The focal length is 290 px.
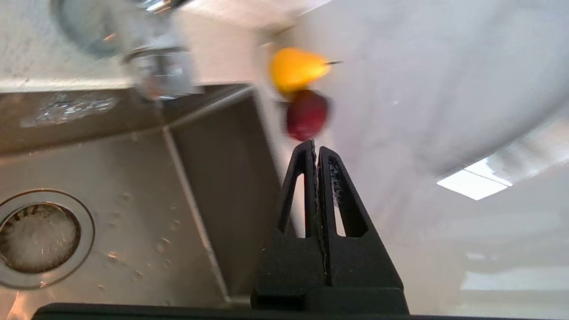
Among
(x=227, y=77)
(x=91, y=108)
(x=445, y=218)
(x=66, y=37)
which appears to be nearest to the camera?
(x=66, y=37)

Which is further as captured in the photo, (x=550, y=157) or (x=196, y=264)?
(x=196, y=264)

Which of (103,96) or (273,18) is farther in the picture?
(273,18)

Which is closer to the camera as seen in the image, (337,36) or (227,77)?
(227,77)

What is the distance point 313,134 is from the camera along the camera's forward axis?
480 millimetres

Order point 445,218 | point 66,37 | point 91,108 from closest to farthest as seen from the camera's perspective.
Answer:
point 66,37
point 91,108
point 445,218

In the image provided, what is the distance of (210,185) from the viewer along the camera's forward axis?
540 millimetres

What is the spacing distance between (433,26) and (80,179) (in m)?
0.570

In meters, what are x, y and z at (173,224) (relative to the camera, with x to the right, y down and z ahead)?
(-0.202, 0.110, 0.519)

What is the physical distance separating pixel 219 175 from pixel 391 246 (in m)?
0.356

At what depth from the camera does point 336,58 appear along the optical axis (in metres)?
0.514

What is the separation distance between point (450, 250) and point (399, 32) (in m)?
0.386

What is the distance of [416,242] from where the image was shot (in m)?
0.536

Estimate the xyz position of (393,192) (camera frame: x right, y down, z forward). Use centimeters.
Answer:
(19.9, 5.4, 53.1)

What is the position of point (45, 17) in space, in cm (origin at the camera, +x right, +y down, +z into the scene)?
(-16.6, -10.1, 19.8)

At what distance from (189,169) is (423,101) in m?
0.433

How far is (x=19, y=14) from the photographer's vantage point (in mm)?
185

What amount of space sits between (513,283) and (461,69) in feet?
1.195

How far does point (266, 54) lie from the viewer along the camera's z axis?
47.7 cm

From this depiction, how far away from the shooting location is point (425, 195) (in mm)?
509

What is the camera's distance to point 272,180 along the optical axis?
486 millimetres

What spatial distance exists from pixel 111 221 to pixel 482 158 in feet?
1.912

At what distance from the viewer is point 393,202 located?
0.536 m
